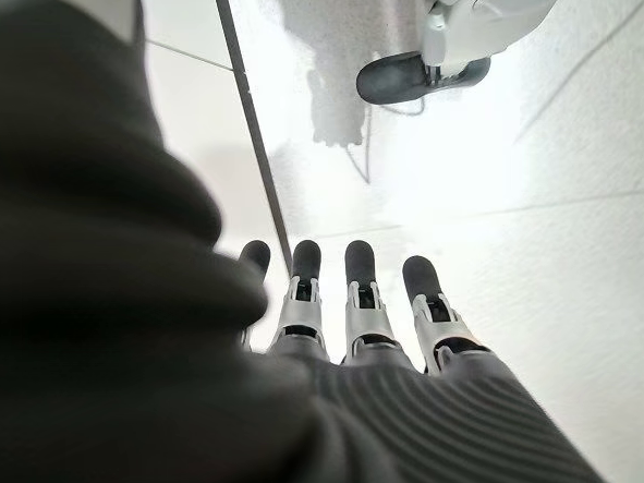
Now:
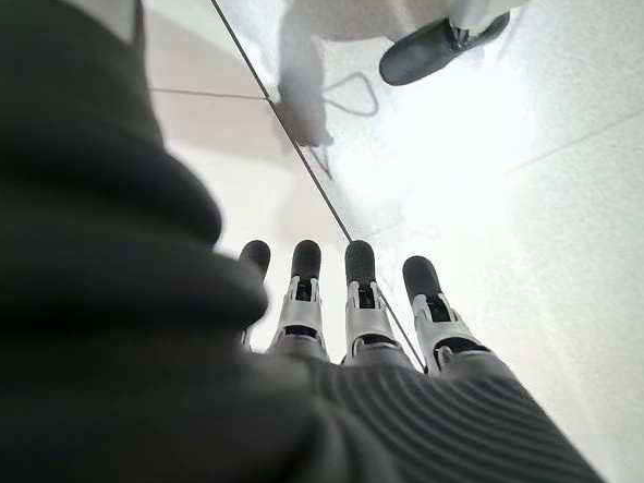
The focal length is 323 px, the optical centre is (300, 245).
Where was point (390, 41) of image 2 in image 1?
[374, 56]
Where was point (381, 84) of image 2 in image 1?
[355, 95]
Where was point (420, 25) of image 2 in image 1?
[405, 50]
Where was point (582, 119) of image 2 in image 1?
[526, 190]
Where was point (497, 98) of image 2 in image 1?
[456, 146]
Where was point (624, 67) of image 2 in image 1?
[581, 152]
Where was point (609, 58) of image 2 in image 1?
[569, 139]
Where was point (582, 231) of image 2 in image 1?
[496, 296]
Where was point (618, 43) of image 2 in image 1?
[582, 127]
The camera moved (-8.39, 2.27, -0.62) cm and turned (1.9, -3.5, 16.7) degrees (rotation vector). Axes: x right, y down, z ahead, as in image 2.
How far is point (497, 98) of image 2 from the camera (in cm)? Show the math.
In image 1: (456, 146)
Lens distortion: small
Without the rotation = (456, 146) rotated by (-1.9, 3.5, -16.7) degrees = (444, 111)
Shift in x = 444 - 497 = -53 px
Pixels from centre = 444 - 300 = 144 px
Depth = (focal length * move right - pixels from centre * move ahead) / shift = (323 * (-8.39) - 144 * (-0.62)) / (-53) = (-2709.97 - (-89.28)) / (-53) = -2620.69 / (-53) = 49.4 cm
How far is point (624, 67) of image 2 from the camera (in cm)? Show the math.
In image 1: (581, 152)
Lens distortion: too large to triangulate
Depth: about 43.6 cm
